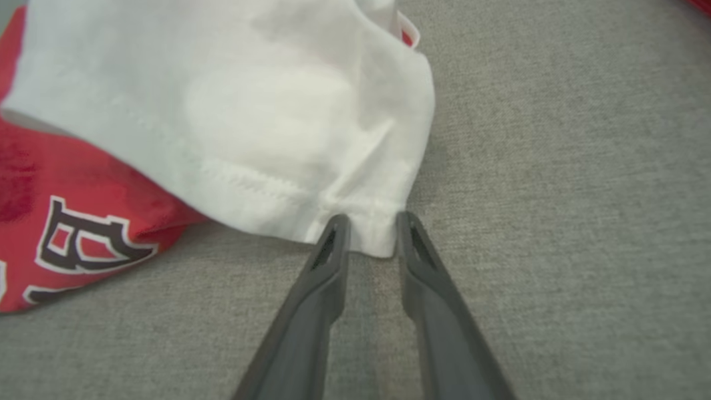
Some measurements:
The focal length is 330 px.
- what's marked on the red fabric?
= dark lettering with white outlines
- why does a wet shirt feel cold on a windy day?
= the wind speeds up evaporation, which draws heat away from your skin.
- Answer this for the image: the white sleeve at (x=213, y=91) closer to the camera than the point at (x=556, y=24)? Write 1 for yes and 0 for no.
= 1
- Can you estimate how far the white sleeve at (x=213, y=91) is from the point at (x=675, y=229) (cm)?
= 14.1
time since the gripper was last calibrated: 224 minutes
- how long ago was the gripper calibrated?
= it was last calibrated 224 minutes ago.
- please estimate depth for the point at (x=502, y=285)
In cm, please.
= 9.3
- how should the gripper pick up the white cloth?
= pinch the hem gently and lift slowly
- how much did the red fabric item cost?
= i can't tell its price from the photo.
